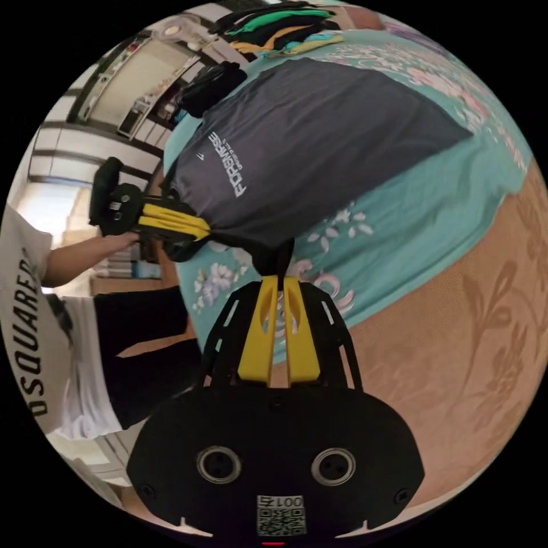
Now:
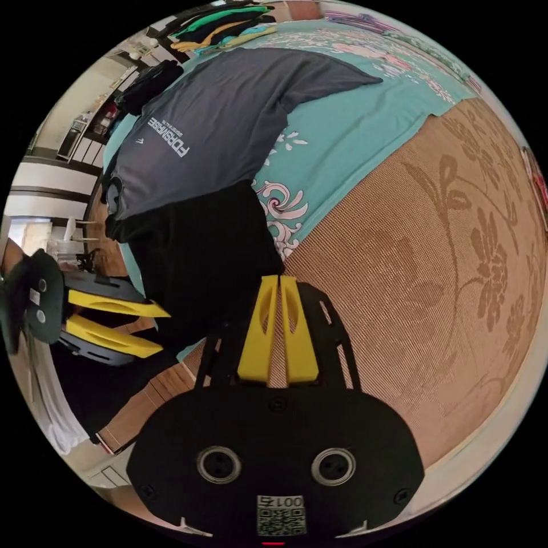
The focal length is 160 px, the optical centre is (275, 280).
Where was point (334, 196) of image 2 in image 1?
[381, 304]
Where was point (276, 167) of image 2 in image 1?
[334, 256]
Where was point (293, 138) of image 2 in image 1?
[359, 221]
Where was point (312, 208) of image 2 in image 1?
[356, 309]
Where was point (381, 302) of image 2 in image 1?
[384, 399]
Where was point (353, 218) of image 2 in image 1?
[390, 329]
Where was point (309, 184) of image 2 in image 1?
[361, 284]
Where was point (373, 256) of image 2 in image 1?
[393, 365]
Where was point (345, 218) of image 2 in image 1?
[382, 327]
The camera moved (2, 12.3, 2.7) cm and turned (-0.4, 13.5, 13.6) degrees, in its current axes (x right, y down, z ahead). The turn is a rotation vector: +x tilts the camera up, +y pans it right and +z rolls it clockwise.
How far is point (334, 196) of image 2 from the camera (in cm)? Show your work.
Match in image 1: (381, 304)
Lens distortion: too large to triangulate
Depth by eye ≈ 20.5 cm
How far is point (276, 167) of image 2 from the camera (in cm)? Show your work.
Match in image 1: (334, 256)
Lens distortion: too large to triangulate
Depth by eye ≈ 21.6 cm
